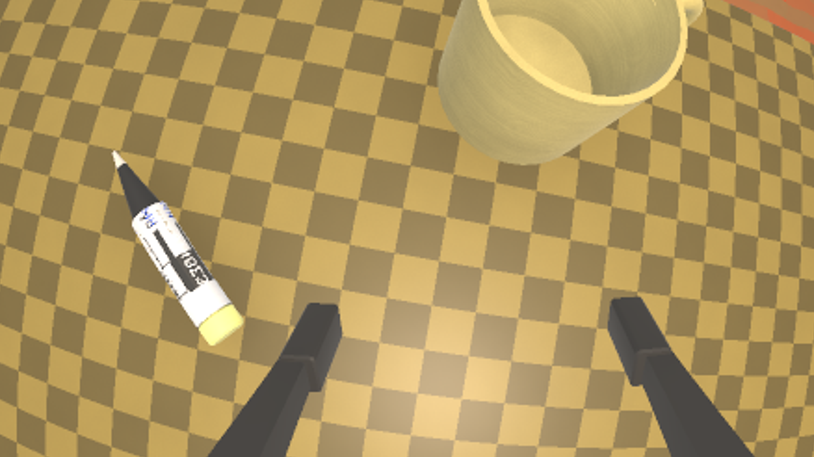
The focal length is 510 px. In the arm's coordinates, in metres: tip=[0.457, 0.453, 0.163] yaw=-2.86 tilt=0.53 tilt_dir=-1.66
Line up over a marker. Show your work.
Marker: at (177, 259)
Where the gripper would land: (421, 301)
Error right in the picture ≈ -0.102 m
Error up in the picture ≈ 0.016 m
Picture right, in the arm's axes = (cos(yaw), sin(yaw)) = (cos(-2.86), sin(-2.86)) = (-0.961, -0.278)
Picture up, in the arm's axes = (-sin(yaw), cos(yaw)) = (0.278, -0.961)
Move = error right × picture right + error up × picture up = -0.102 × (-0.961, -0.278) + 0.016 × (0.278, -0.961) = (0.102, 0.013) m
Target = tip + move = (0.457, 0.453) + (0.102, 0.013) = (0.559, 0.466) m
Distance to move = √(0.102² + 0.013²) = 0.103 m
Lined up already (within 0.02 m)? 0.103 ≥ 0.02, so no
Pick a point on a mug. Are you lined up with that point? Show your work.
Mug: at (565, 28)
Where the gripper would land: (421, 301)
Error right in the picture ≈ 0.070 m
Error up in the picture ≈ 0.130 m
Picture right, in the arm's axes = (cos(yaw), sin(yaw)) = (cos(-2.86), sin(-2.86)) = (-0.961, -0.278)
Picture up, in the arm's axes = (-sin(yaw), cos(yaw)) = (0.278, -0.961)
Move = error right × picture right + error up × picture up = 0.070 × (-0.961, -0.278) + 0.130 × (0.278, -0.961) = (-0.031, -0.144) m
Target = tip + move = (0.457, 0.453) + (-0.031, -0.144) = (0.426, 0.309) m
Distance to move = √((-0.031)² + (-0.144)²) = 0.147 m
Lined up (within 0.02 m)? 0.147 ≥ 0.02, so no
